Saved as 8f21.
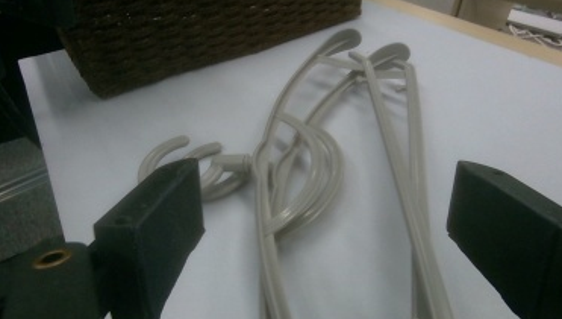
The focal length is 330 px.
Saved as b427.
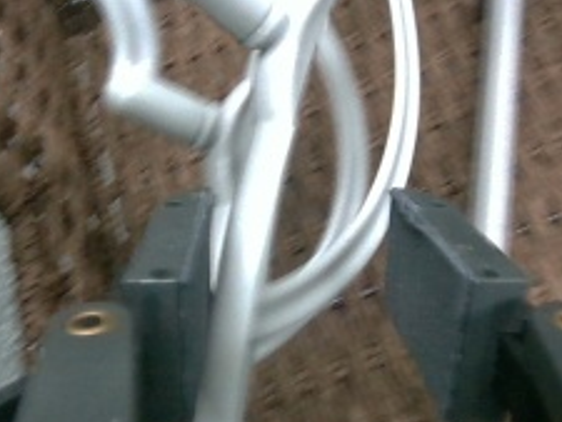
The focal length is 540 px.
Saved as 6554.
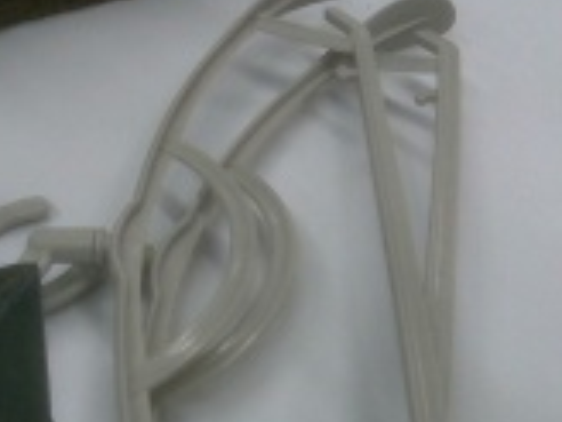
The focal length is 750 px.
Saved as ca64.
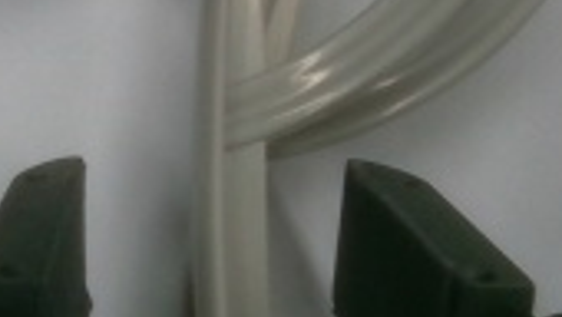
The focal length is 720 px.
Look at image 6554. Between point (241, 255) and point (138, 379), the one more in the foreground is point (138, 379).
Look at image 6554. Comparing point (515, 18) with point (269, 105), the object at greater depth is point (515, 18).
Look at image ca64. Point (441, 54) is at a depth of 122 millimeters.
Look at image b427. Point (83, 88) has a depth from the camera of 238 millimeters.
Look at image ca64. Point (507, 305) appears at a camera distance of 74 millimeters.
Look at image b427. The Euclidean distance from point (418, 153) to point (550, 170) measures 48 millimeters.
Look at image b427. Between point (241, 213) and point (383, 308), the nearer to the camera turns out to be point (241, 213).
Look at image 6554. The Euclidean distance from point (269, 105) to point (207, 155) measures 50 millimeters.
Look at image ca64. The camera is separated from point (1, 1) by 128 millimeters.
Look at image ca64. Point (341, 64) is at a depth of 111 millimeters.
